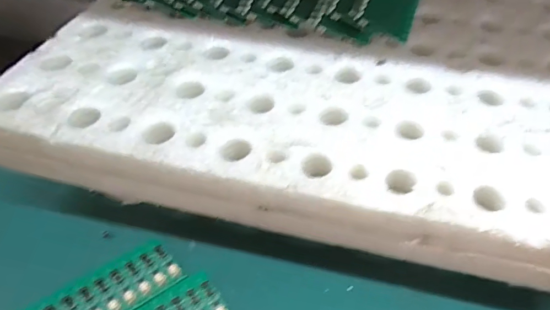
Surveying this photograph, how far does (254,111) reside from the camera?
39.3 centimetres

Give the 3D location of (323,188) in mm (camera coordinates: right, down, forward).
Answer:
(39, 27, 327)

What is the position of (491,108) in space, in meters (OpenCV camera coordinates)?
(0.202, -0.043, 0.366)

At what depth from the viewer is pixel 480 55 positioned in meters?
0.417

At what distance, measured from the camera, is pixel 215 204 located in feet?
1.261

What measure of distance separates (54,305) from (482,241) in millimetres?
367

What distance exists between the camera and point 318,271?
1.300ft

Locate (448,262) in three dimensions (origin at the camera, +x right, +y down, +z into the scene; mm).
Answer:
(144, 88, 323)

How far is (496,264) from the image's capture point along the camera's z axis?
1.016 feet

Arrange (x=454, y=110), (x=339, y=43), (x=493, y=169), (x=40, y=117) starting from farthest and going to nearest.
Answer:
(x=339, y=43)
(x=40, y=117)
(x=454, y=110)
(x=493, y=169)

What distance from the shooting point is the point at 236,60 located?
45.4cm

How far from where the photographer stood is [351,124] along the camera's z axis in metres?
0.374

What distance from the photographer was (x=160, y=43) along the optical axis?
478mm

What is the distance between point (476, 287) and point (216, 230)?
1.144 ft

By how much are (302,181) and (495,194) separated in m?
0.155

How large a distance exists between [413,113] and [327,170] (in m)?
0.105

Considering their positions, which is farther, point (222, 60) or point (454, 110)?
point (222, 60)

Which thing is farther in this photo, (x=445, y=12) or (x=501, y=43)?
(x=445, y=12)

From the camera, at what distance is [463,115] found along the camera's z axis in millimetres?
364

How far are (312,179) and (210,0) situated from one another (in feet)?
0.882

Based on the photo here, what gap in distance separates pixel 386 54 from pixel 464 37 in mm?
98

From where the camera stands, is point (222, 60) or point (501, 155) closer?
point (501, 155)

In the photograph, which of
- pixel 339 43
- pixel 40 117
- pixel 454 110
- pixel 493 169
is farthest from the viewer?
pixel 339 43
